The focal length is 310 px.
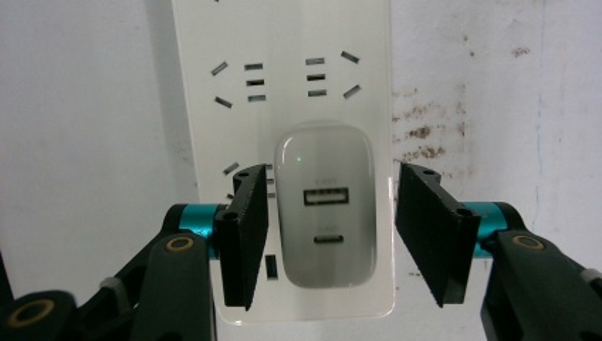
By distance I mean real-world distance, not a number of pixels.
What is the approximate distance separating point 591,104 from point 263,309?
189 millimetres

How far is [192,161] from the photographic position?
164 mm

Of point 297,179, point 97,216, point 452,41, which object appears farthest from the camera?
point 97,216

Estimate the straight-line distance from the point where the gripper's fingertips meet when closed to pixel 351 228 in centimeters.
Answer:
2.3

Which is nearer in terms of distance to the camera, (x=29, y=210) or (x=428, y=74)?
(x=428, y=74)

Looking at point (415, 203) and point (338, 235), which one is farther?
point (338, 235)

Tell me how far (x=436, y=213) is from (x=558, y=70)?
5.12 inches

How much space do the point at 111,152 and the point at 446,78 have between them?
0.178m

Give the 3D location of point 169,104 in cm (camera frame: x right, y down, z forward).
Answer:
(-6.7, -3.4, 15.9)

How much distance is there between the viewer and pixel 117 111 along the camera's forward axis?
161 mm

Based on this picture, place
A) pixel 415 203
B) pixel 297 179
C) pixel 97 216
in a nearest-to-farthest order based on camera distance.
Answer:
pixel 415 203 → pixel 297 179 → pixel 97 216

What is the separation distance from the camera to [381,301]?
0.464 feet

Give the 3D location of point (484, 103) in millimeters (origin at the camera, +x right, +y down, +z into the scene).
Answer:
(93, -34, 153)

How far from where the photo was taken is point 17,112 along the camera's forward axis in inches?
6.41

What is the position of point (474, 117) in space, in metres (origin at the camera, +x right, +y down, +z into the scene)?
(0.088, -0.027, 0.155)

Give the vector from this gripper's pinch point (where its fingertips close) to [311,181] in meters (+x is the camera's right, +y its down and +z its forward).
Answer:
(-0.004, -0.004, 0.011)

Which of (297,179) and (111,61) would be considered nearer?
(297,179)

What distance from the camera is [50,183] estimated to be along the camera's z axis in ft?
0.557

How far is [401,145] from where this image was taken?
15.8cm

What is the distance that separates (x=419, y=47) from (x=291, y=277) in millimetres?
124

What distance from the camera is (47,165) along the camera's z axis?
16.8cm

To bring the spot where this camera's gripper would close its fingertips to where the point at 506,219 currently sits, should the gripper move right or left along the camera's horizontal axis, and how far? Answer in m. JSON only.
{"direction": "right", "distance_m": 0.043}

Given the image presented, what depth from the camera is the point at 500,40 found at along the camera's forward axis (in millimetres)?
148

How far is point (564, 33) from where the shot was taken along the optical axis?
14.6 centimetres

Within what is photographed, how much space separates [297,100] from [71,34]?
0.124m

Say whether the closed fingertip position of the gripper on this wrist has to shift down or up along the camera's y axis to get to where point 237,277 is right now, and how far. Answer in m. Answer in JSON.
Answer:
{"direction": "down", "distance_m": 0.017}

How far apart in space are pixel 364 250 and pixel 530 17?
5.35 inches
